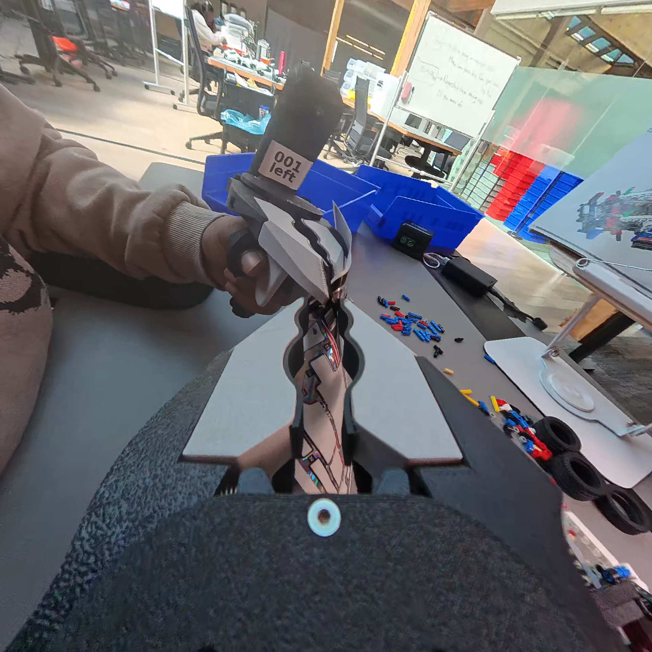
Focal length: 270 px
| distance camera to the spot at 33,102 | 8 feet. |
| distance camera to the spot at 196,148 | 9 feet. |
| distance camera to the spot at 627,239 | 1 foot. |
| distance camera to the spot at 608,148 | 10 feet. |
